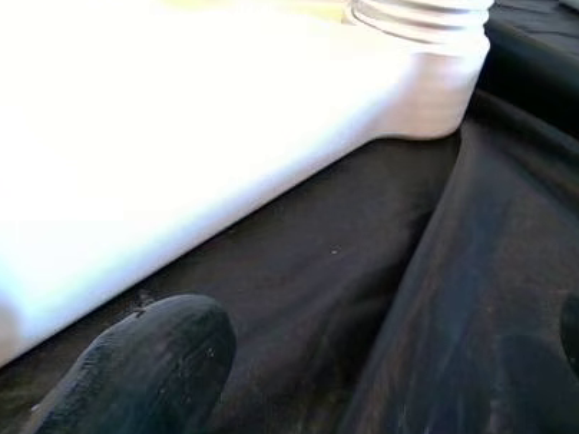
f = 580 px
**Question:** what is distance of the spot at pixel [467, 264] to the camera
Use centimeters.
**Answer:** It's about 15.3 cm away.

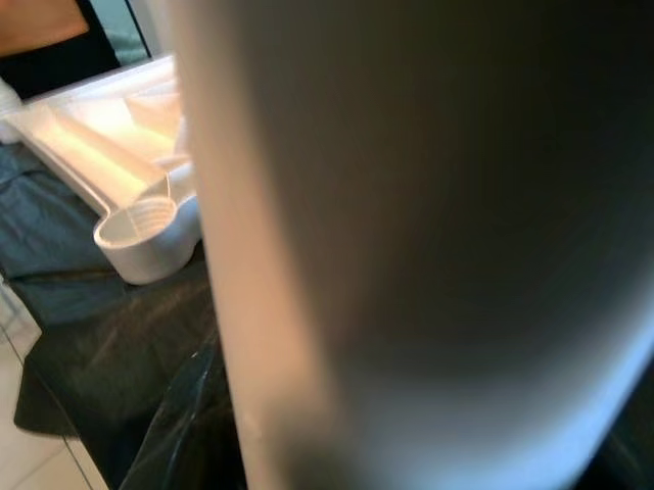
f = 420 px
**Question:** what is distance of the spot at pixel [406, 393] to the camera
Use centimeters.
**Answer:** It's about 6.1 cm away.

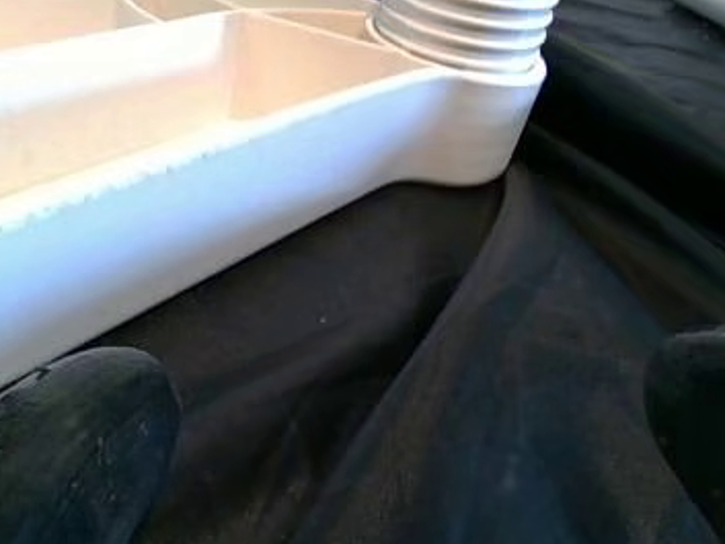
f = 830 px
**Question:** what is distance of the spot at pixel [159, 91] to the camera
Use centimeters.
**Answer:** It's about 20.3 cm away.

